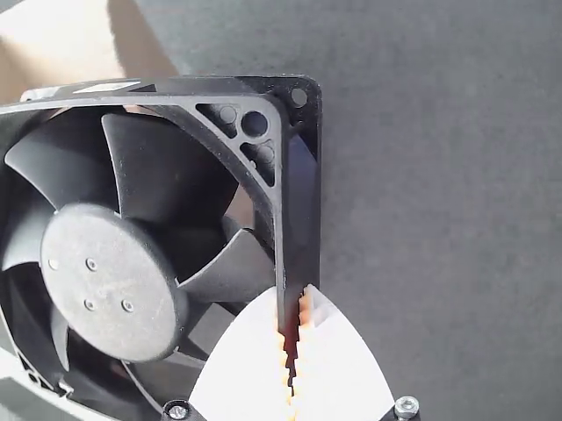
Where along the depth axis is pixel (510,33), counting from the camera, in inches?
12.5 inches.
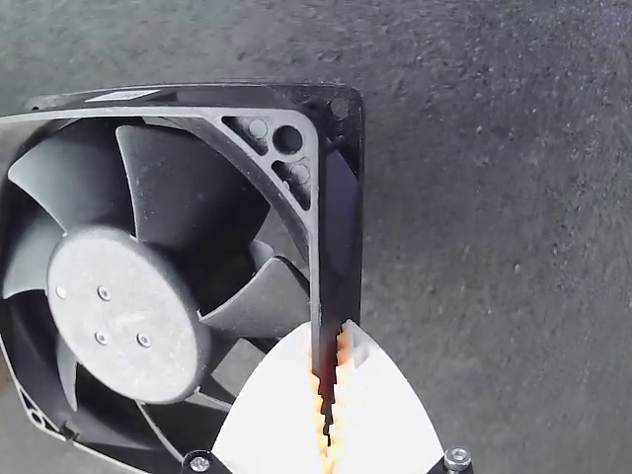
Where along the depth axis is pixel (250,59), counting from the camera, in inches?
6.6 inches.
